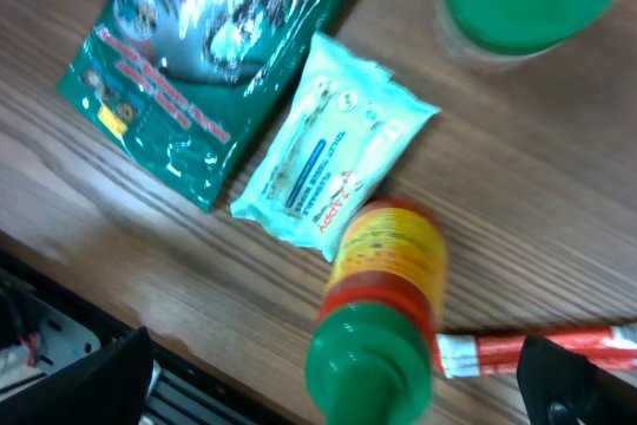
pre-approach end effector alignment for the green packet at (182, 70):
left 0.10 m; up 0.05 m
fingers to the green packet forward along the tool axis:
0.19 m
